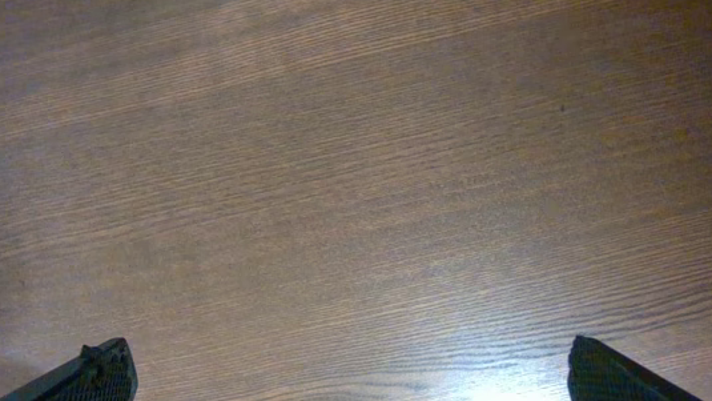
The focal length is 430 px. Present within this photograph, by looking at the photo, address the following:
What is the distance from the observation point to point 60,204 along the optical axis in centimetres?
34.0

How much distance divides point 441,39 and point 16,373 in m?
0.437

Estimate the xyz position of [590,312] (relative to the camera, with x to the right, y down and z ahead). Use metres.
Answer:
(0.189, 0.090, 0.351)

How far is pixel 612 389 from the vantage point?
7.7 centimetres

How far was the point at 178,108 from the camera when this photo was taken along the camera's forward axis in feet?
1.143

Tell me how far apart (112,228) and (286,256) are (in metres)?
0.143

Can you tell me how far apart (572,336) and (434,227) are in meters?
0.141

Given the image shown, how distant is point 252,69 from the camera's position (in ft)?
1.157

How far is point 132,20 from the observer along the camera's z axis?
35.1cm

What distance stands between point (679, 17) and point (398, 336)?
13.93 inches

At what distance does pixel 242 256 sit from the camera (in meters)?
0.343

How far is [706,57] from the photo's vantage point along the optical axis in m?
0.368

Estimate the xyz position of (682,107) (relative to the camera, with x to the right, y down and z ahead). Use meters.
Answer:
(0.270, -0.077, 0.364)

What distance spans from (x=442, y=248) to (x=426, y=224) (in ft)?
0.076

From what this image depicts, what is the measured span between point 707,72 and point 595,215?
15.4cm

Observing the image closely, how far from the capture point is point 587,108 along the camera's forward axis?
36.1 centimetres

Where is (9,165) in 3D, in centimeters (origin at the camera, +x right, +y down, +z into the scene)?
(-28.3, -2.8, 34.0)

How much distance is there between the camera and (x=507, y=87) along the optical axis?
14.17 inches
